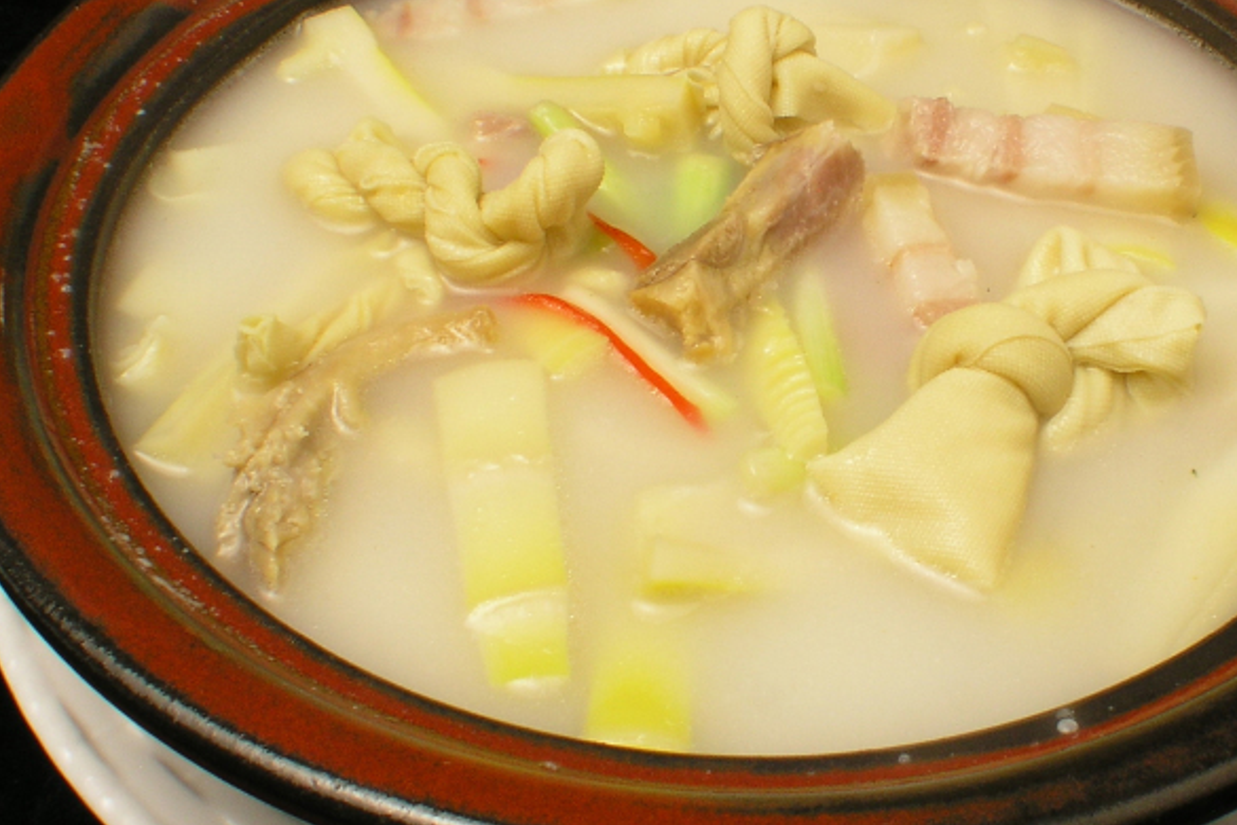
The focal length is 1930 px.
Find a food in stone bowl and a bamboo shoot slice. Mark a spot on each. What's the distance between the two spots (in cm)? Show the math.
Food in stone bowl: pixel (743, 352), depth ≈ 38.5 cm
Bamboo shoot slice: pixel (504, 517), depth ≈ 35.1 cm
Difference in the image plane ≈ 5.1 cm
Depth difference = 38.5 − 35.1 = 3.4 cm
Straight-line distance = √(difference in the image plane² + depth difference²) = √(5.1² + 3.4²) = 6.1 cm
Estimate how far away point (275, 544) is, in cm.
34.0
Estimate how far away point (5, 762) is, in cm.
35.9
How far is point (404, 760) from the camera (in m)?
0.27
